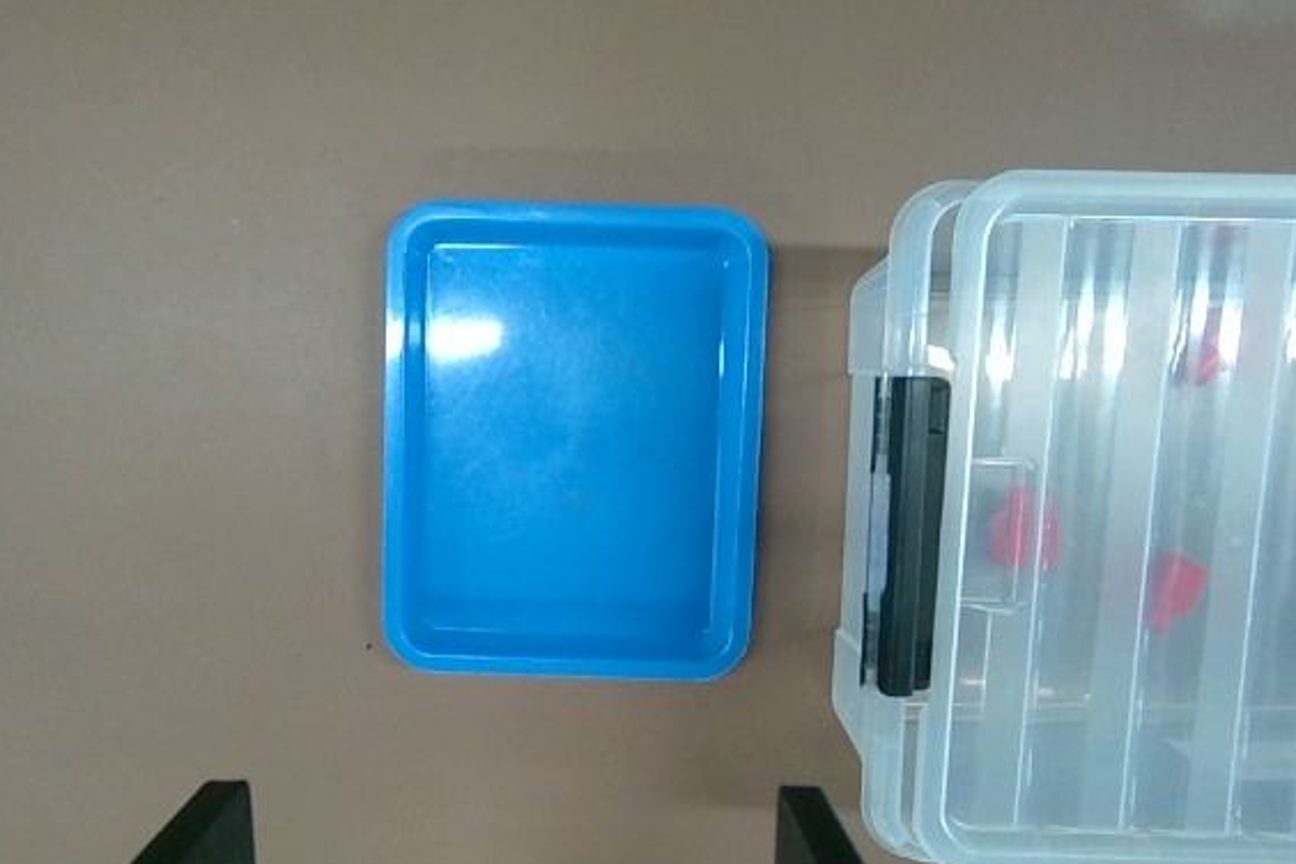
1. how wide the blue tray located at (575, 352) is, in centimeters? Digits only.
26
